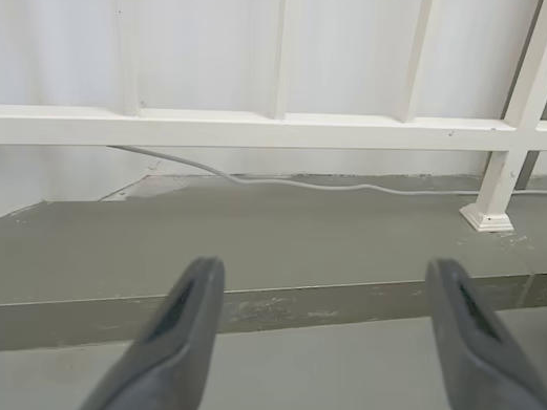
1. distance camera the spot at 281,66
(in cm)
~68.4 cm
2. If you stretched a string from the white railing at 203,128 straight to the spot at 281,66, how long would it be? (in cm)
~13.0 cm
3. Need depth of the white railing at 203,128 from the camera. (in cm)
~69.1 cm
4. Estimate the distance that separates the spot at 427,137 and the spot at 508,249. (in cm)
~23.4 cm
5. i need the depth for the spot at 508,249
(in cm)
~80.5 cm
6. am i right that the spot at 411,174 is further from camera than the spot at 427,137
yes
7. Estimate the distance between the camera and the spot at 421,159. (in cm)
~100.3 cm
8. What's the depth to the spot at 327,77? (in cm)
~95.5 cm
